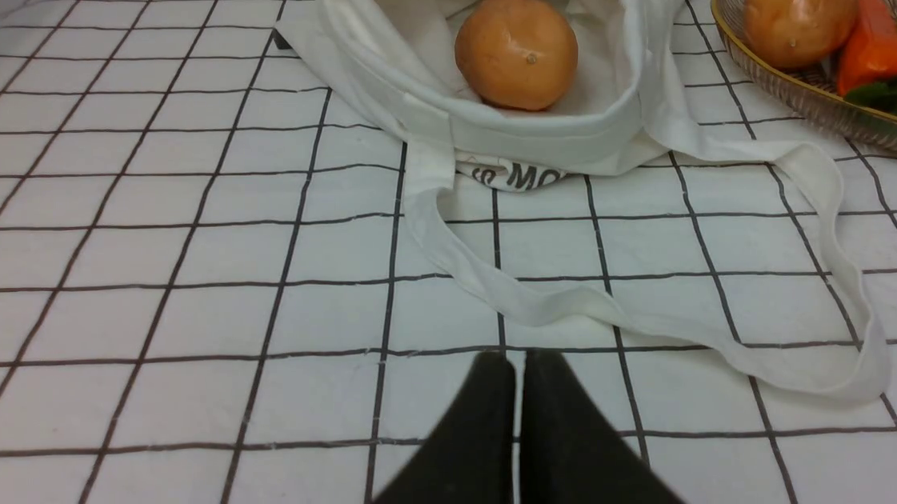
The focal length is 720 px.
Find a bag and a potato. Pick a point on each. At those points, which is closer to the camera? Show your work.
Bag: pixel (541, 127), depth ≈ 32.7 cm
Potato: pixel (516, 50), depth ≈ 36.4 cm
Compare the depths: 32.7 < 36.4
Closer to the camera: bag
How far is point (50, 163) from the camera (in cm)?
37.7
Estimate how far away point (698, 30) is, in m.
0.489
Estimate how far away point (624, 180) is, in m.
0.371
